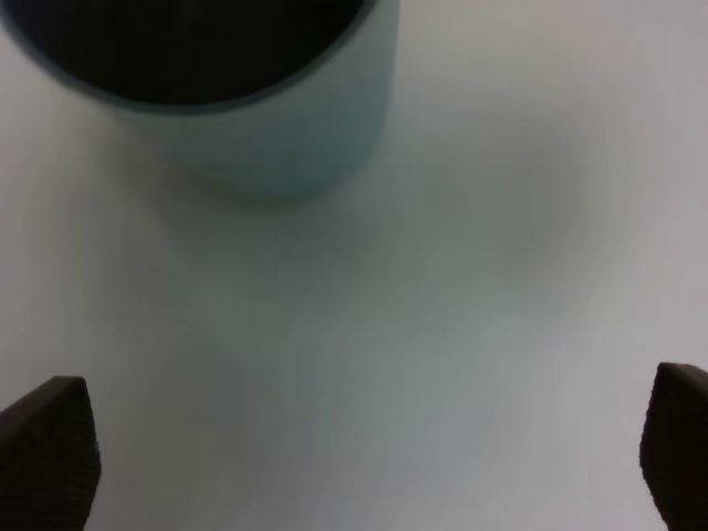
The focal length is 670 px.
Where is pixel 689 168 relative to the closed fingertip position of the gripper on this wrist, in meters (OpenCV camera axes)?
(0.097, -0.059, 0.083)

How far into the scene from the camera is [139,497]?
0.20 m

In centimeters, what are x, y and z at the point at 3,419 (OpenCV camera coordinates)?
(-5.1, 2.2, 9.9)

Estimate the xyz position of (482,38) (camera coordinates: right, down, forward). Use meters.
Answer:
(0.040, -0.071, 0.213)

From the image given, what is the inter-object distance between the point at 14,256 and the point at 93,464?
0.12 m

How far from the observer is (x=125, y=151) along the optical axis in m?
0.21

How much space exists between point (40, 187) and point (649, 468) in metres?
0.19

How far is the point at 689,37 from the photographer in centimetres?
20.9

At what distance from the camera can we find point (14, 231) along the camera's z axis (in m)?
0.21

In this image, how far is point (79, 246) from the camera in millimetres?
212

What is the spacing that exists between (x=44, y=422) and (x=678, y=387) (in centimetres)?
9.9

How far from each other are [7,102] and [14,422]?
6.12 inches

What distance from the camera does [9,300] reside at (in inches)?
8.26

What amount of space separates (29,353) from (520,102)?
169 millimetres

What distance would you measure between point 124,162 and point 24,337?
6.2cm

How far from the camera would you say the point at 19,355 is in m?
0.21

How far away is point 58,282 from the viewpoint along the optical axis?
0.690 ft

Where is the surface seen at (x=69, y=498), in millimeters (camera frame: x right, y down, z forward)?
(-46, 37, 108)

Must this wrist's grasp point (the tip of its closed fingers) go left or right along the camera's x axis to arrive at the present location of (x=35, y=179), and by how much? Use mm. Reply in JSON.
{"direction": "left", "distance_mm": 104}

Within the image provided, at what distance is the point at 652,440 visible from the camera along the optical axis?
0.12m
